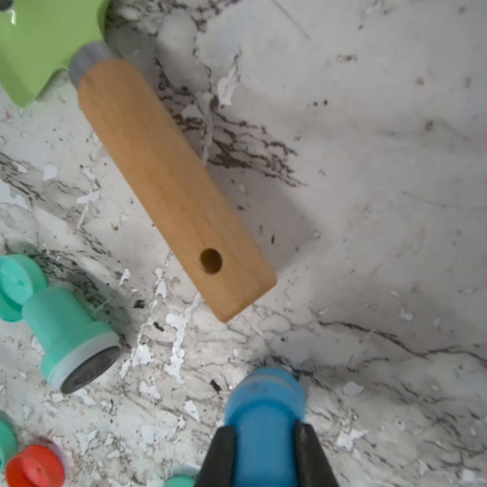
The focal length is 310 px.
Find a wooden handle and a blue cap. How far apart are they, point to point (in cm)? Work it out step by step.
Wooden handle: pixel (213, 245), depth ≈ 8.5 cm
Blue cap: pixel (267, 401), depth ≈ 9.3 cm
Difference across the image ≈ 4.6 cm
Depth difference = 9.3 - 8.5 = 0.8 cm
Total distance = √(difference across the image² + depth difference²) = √(4.6² + 0.8²) = 4.7 cm
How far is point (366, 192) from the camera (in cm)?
10.0
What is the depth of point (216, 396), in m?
0.125
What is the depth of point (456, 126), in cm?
9.2
